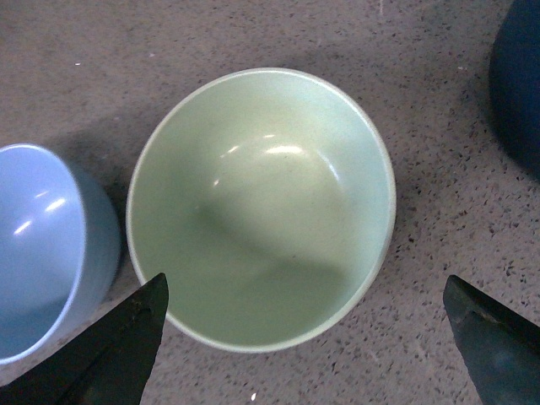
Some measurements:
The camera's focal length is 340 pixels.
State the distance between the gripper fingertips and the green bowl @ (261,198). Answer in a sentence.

Right now, the green bowl @ (261,198) is 11.6 cm from the gripper tips.

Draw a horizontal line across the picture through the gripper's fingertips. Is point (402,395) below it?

Yes.

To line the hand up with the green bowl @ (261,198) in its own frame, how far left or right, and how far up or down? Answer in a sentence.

In gripper coordinates, pointing the fingers straight at the green bowl @ (261,198) calls for a shift of 1.4 cm left and 3.2 cm down.

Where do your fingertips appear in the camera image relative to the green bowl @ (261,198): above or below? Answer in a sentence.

The fingertips appear below the green bowl @ (261,198) in the camera image.

